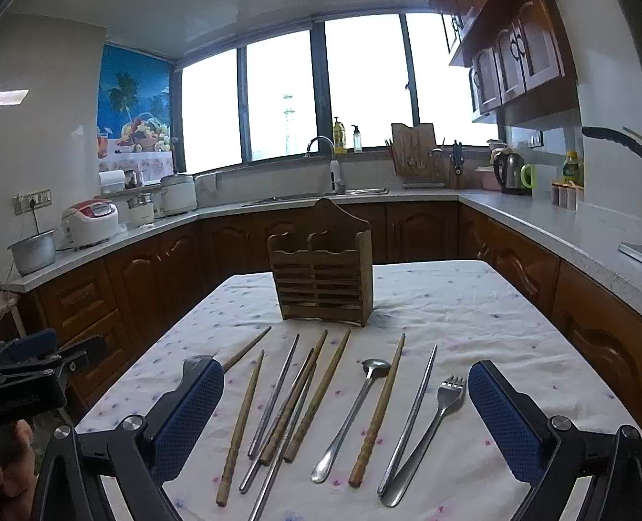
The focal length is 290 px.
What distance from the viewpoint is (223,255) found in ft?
5.465

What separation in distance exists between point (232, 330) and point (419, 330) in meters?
0.291

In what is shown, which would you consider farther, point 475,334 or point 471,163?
point 471,163

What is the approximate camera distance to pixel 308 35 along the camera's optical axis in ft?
6.001

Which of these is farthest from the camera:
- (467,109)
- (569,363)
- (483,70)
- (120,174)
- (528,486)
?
(467,109)

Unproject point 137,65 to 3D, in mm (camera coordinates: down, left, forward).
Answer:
(-1570, 1504, 1616)

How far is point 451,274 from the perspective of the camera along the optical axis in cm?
57.8

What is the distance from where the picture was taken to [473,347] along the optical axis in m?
0.331

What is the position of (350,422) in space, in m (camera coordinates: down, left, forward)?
(0.155, -0.026, 0.251)

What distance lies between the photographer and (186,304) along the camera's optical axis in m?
1.511

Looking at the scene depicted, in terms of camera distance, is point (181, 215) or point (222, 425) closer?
point (222, 425)

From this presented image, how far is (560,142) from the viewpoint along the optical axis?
101.6 centimetres

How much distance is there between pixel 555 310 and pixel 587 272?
0.506ft

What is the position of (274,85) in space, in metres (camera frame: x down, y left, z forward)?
(-1.390, 0.391, 2.016)

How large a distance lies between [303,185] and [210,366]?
1.987m

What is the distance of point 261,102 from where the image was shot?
207.6cm

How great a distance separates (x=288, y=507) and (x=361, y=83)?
229.8cm

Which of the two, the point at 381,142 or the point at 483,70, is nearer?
the point at 483,70

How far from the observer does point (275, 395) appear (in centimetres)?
30.0

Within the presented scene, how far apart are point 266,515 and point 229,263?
1.603 m

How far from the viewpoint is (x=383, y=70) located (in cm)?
181.1

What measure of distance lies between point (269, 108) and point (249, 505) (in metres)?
2.397

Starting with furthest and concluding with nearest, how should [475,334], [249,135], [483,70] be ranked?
[249,135], [483,70], [475,334]
